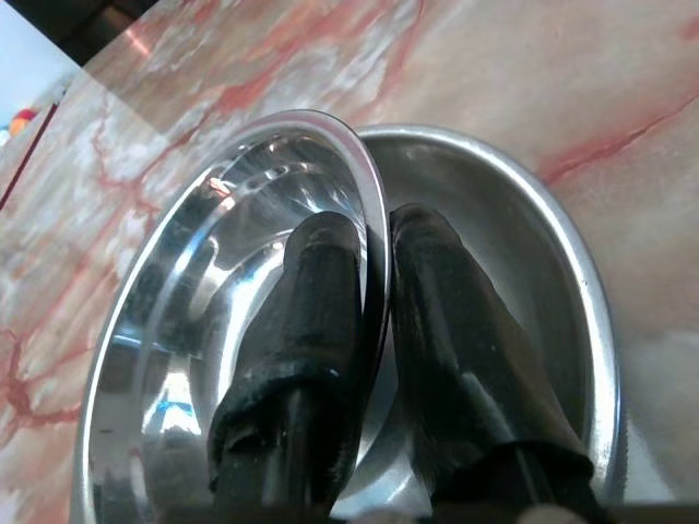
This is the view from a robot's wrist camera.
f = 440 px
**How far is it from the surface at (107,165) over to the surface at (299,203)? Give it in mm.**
356 mm.

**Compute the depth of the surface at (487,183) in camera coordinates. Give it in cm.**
13.5 cm.

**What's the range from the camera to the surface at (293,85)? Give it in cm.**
30.6 cm.

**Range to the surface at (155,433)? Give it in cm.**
16.8 cm.

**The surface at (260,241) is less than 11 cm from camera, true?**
No.

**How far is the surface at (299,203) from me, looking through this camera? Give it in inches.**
6.4 in.

